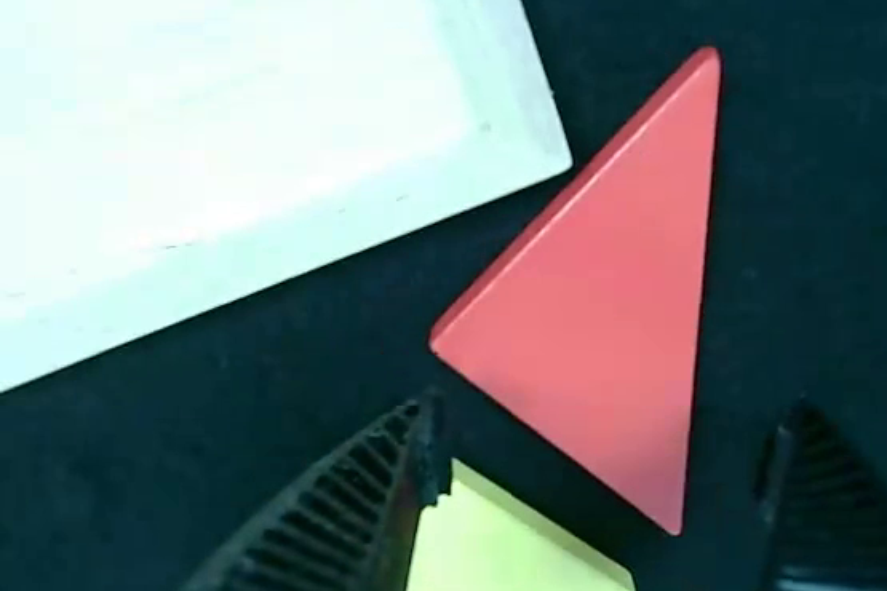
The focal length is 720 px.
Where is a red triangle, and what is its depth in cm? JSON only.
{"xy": [608, 331], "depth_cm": 14.2}
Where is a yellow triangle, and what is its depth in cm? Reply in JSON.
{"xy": [504, 559], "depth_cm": 16.5}
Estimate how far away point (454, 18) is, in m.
0.12
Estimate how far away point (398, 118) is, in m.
0.12
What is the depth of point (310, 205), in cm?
12.9
